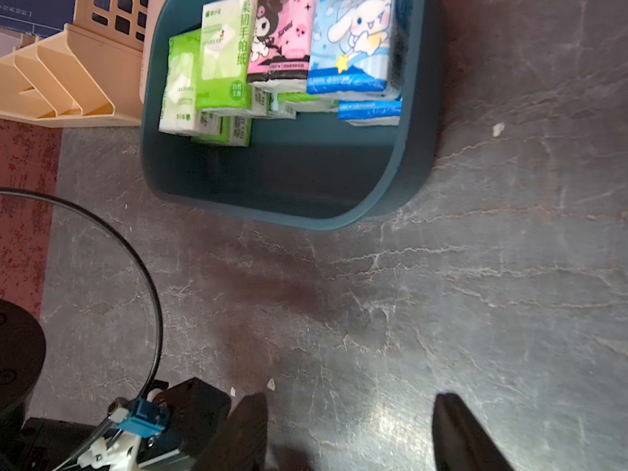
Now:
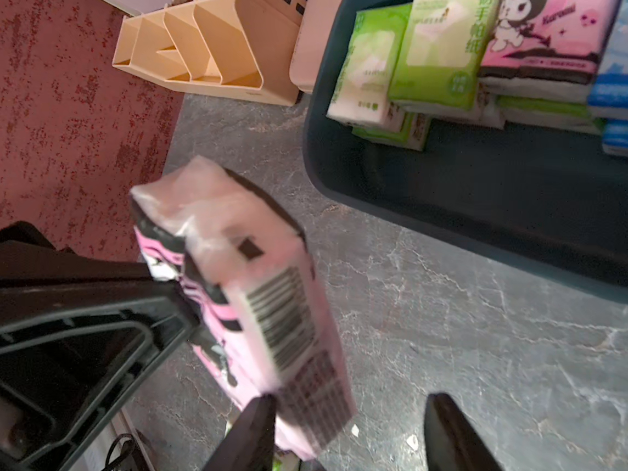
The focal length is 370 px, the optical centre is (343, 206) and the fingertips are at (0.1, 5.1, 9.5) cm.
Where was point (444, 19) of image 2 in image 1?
[222, 39]
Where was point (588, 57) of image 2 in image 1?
[304, 59]
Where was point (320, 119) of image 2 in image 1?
[153, 134]
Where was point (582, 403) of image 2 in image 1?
[365, 314]
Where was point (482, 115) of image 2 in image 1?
[270, 110]
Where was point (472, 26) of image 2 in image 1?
[238, 43]
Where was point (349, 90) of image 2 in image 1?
[170, 106]
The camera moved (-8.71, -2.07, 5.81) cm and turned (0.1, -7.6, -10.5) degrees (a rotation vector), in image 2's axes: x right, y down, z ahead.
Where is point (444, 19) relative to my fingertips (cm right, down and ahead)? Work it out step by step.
Same point in image 1: (222, 39)
Lens distortion: small
With the camera's turn undone = (222, 39) rotated by (-0.1, 7.6, 10.5) degrees = (305, 30)
Disparity in x = 305 - 444 = -139 px
Pixels from centre = 305 - 343 = -38 px
Depth = (focal length × move right - pixels from centre × move ahead) / disparity = (370 × (-8.71) - (-38) × 5.81) / (-139) = (-3222.7 - (-220.78)) / (-139) = -3001.92 / (-139) = 21.6 cm
Right of the camera ≈ 5.9 cm
Down from the camera ≈ -10.2 cm
From the fingertips = (right, down, depth) - fingertips = (5.9, -10.2, 21.6) - (0.1, 5.1, 9.5) = (5.8, -15.3, 12.1) cm
Between the fingers? no
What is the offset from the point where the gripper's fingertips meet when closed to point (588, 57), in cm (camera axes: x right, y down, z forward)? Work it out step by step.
Same point in image 1: (304, 59)
Lens distortion: small
With the camera's turn undone = (304, 59) rotated by (-0.1, 7.6, 10.5) degrees = (380, 60)
Disparity in x = 380 - 588 = -208 px
Pixels from centre = 380 - 343 = 37 px
Depth = (focal length × move right - pixels from centre × move ahead) / disparity = (370 × (-8.71) - 37 × 5.81) / (-208) = (-3222.7 - 214.97) / (-208) = -3437.67 / (-208) = 16.5 cm
Right of the camera ≈ 10.9 cm
Down from the camera ≈ -6.2 cm
From the fingertips = (right, down, depth) - fingertips = (10.9, -6.2, 16.5) - (0.1, 5.1, 9.5) = (10.8, -11.3, 7.0) cm
Between the fingers? no
